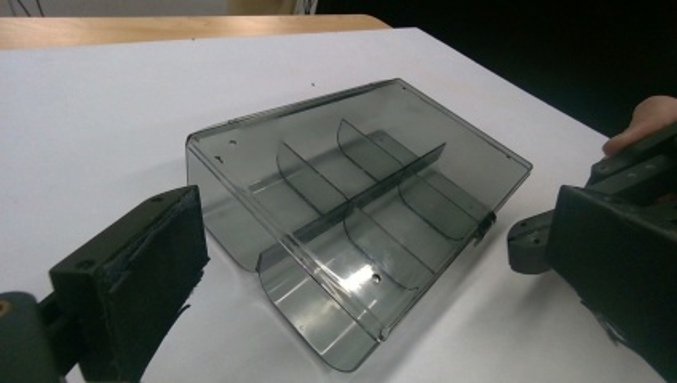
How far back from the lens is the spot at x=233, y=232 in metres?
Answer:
0.162
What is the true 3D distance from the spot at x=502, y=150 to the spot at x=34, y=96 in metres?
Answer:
0.311
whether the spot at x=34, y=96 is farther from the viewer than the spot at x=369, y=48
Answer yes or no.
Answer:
no
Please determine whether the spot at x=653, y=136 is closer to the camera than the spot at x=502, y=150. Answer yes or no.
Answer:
yes
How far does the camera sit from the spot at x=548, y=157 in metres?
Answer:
0.369
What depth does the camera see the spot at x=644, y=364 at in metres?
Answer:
0.205
